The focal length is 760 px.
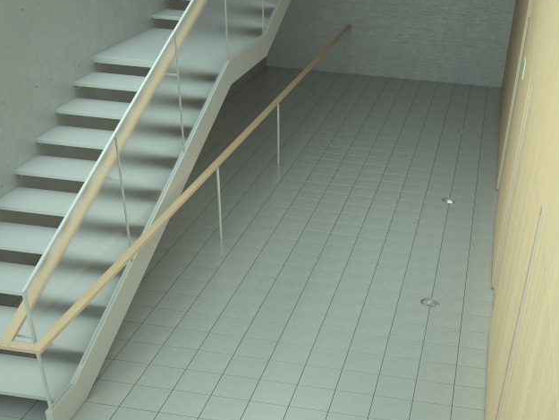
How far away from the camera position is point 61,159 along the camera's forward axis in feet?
27.3

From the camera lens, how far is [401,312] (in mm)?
7418

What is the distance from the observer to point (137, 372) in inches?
252

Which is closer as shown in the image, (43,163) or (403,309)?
(403,309)

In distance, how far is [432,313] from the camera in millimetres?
7406

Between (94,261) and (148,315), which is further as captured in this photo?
(148,315)

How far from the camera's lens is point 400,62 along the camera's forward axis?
16368 millimetres

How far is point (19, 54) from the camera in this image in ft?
26.7

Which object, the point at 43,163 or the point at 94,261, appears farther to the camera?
the point at 43,163

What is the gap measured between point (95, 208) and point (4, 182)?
206 cm

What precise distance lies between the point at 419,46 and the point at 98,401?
39.0 feet

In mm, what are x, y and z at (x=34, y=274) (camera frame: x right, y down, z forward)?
(-1625, 434, 5310)

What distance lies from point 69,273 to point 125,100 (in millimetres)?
4997

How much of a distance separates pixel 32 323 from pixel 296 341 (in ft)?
8.04

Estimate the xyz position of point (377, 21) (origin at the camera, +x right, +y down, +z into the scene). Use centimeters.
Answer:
(192, -340, 1626)

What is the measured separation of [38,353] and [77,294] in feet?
2.87

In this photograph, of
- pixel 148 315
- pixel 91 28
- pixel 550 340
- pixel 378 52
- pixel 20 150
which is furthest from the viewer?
pixel 378 52

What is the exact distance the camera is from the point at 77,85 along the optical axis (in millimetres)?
9152

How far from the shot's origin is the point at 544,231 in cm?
390

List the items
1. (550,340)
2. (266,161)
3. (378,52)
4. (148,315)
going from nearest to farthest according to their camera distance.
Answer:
(550,340) → (148,315) → (266,161) → (378,52)

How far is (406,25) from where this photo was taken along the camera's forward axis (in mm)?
16135

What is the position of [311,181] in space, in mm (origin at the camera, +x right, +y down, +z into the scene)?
(437, -353, 10844)

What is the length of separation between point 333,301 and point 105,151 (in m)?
2.58
